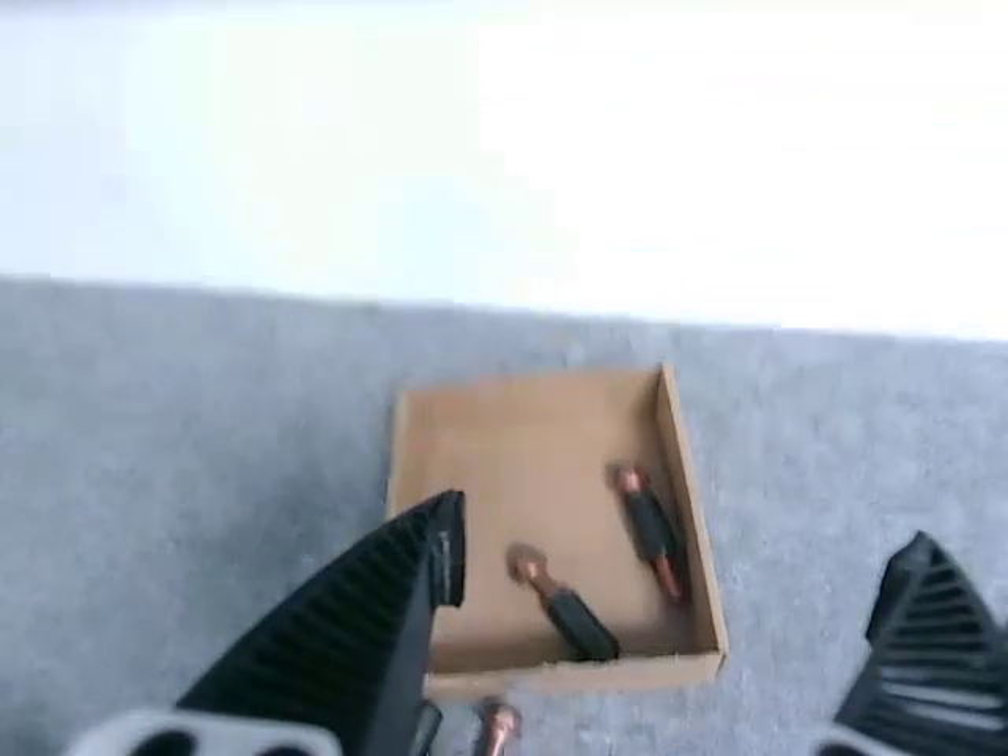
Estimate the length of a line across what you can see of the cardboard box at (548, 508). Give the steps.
Physical span ≈ 15.9 cm
Edges: (530, 377), (574, 688)
Span in the image = √((574 - 530)² + (688 - 377)²) = 314 px
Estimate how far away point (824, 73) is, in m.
0.32
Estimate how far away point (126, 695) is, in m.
0.37
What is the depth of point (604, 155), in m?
0.38
